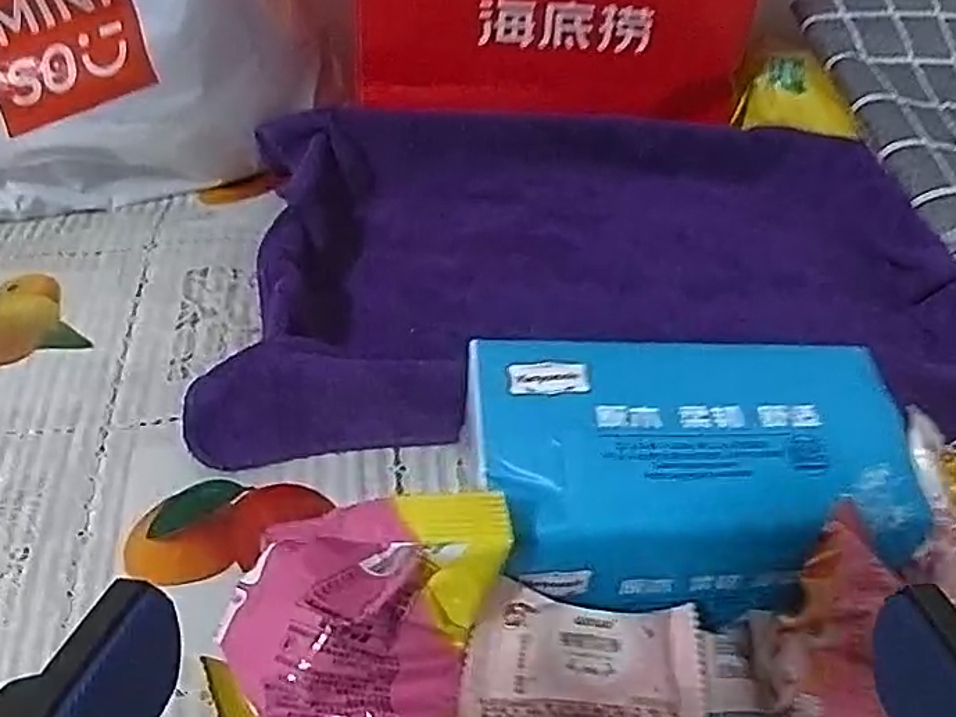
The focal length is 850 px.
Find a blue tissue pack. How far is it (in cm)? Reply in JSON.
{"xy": [679, 480], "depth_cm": 26.1}
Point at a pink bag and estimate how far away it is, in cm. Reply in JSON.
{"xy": [340, 676], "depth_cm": 21.0}
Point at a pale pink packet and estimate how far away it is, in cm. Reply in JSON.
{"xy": [580, 683], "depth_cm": 22.9}
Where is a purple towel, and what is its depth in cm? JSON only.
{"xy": [611, 247], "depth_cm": 44.1}
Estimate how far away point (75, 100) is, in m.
0.378
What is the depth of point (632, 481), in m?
0.258
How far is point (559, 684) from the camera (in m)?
0.228
